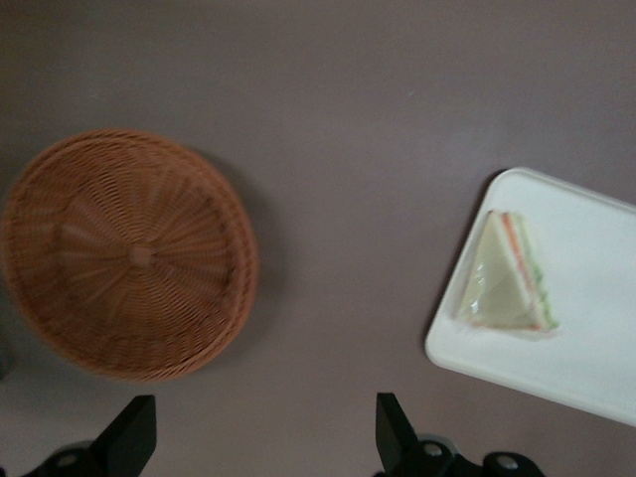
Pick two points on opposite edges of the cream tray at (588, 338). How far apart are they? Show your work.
Real size ≈ 27.0 cm
Edges: (527, 392), (589, 191)
Size in pixels = √((589 - 527)² + (392 - 191)²) = 210 px
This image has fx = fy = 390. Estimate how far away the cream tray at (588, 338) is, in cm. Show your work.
Distance = focal length · real size / size in pixels = 390 · 27.0 / 210 = 50.1 cm
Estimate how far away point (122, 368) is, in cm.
45.3
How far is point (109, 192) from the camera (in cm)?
45.3
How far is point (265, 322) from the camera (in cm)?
49.7
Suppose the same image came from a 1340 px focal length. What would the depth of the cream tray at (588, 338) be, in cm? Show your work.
Distance = focal length · real size / size in pixels = 1340 · 27.0 / 210 = 172.3 cm
